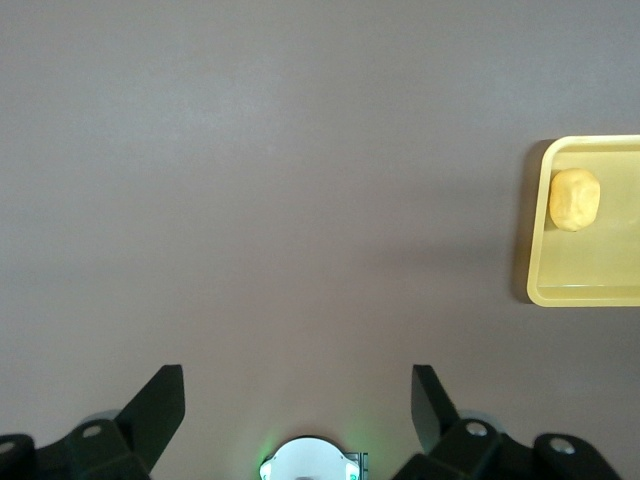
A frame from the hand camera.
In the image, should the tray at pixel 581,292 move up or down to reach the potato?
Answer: up
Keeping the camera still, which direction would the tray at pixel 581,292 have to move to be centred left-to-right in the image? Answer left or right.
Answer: left
